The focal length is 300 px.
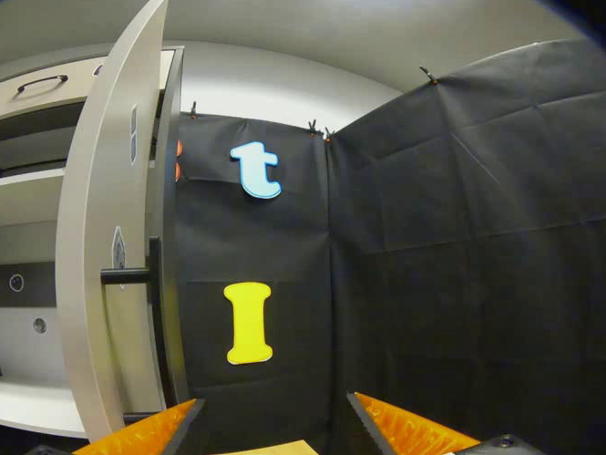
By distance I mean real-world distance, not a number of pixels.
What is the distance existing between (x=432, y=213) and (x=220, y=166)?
2.770 feet

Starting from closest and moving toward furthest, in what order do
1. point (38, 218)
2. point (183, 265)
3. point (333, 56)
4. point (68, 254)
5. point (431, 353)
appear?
point (68, 254) < point (38, 218) < point (431, 353) < point (183, 265) < point (333, 56)

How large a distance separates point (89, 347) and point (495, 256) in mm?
801

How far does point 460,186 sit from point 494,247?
8.72 inches

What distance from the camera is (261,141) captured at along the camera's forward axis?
1312mm

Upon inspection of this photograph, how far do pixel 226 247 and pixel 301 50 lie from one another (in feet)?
5.778

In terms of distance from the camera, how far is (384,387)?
0.853 meters

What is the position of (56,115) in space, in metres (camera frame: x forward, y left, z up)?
(0.358, 0.431, 0.265)

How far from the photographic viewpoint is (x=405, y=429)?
8.5 centimetres

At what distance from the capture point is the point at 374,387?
0.892 metres

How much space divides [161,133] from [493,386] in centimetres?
94.4

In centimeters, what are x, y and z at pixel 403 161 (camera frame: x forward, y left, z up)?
(97.2, -35.4, 26.9)

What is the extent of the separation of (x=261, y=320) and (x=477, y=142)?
1.056m

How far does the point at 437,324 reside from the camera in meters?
0.744

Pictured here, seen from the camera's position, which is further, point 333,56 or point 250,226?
point 333,56

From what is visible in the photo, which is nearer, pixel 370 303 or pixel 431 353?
pixel 431 353

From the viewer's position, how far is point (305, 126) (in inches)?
59.89

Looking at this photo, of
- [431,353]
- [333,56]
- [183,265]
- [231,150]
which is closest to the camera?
[431,353]

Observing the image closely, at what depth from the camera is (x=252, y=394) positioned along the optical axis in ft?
3.279

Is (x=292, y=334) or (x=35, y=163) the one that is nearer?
(x=35, y=163)

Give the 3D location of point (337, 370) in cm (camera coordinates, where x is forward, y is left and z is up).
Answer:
(108.6, -16.2, -66.9)

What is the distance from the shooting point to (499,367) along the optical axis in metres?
0.536

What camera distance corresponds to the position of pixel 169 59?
17.07 inches
